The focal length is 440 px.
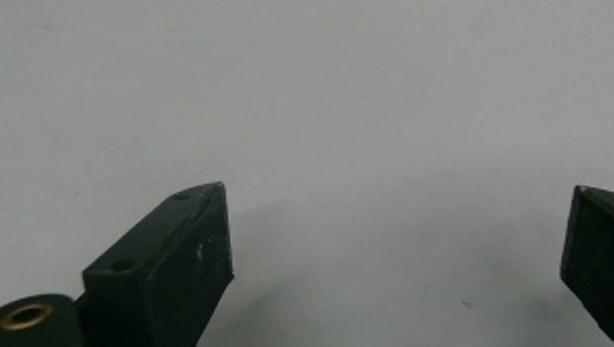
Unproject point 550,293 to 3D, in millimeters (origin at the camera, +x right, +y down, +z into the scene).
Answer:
(81, 40, 137)

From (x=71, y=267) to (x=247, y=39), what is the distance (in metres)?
0.117

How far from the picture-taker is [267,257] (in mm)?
149

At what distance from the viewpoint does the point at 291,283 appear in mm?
144

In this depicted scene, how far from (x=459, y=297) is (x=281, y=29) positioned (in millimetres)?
140

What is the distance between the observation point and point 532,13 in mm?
205

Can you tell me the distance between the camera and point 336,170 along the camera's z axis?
0.538 ft

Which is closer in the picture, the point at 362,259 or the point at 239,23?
the point at 362,259

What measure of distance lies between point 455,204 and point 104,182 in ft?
0.408

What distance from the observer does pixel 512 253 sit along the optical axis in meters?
0.145

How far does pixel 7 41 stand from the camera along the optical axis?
20.1 centimetres

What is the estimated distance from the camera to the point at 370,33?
0.201 m

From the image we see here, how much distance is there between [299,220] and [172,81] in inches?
3.29

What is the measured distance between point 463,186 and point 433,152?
1.8cm

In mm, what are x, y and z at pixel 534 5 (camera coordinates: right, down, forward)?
(113, -84, 209)

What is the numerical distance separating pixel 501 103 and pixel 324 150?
0.078 metres

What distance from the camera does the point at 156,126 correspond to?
177 mm

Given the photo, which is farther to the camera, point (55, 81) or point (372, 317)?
point (55, 81)

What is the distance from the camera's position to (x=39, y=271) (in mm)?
139

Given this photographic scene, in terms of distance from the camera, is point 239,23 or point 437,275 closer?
point 437,275

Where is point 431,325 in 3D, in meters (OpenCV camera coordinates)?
(0.040, 0.048, 0.135)
